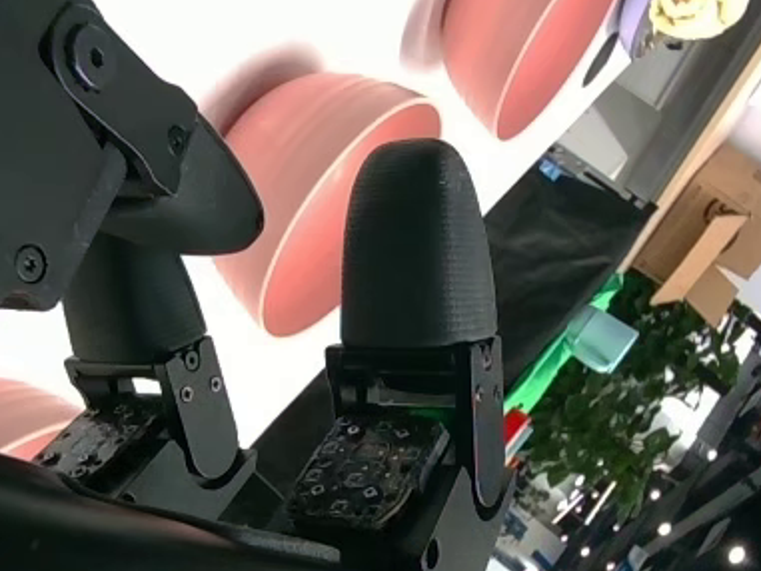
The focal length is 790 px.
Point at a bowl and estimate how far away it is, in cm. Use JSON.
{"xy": [302, 142], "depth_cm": 30.5}
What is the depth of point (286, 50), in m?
0.319
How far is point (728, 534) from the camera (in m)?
4.963
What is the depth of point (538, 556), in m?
5.336
